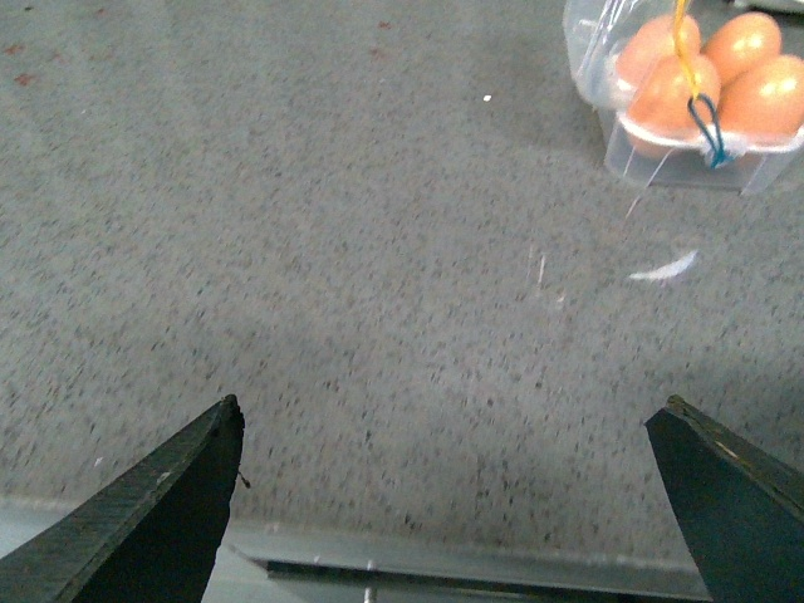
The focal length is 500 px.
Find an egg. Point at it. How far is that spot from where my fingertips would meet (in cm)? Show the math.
Where the fingertips would meet: pixel (445, 414), depth ≈ 10.2 cm
Egg: pixel (760, 107), depth ≈ 24.4 cm
Ahead = object depth − fingertip depth = 24.4 − 10.2 = 14.2 cm
Right of the fingertips ≈ 16.7 cm
Down from the fingertips ≈ -12.0 cm
Total distance = √(ahead² + right² + down²) = √(14.2² + 16.7² + (-12.0)²) = 25.0 cm
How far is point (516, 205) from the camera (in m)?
0.27
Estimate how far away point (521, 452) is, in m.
0.19
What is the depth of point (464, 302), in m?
0.23
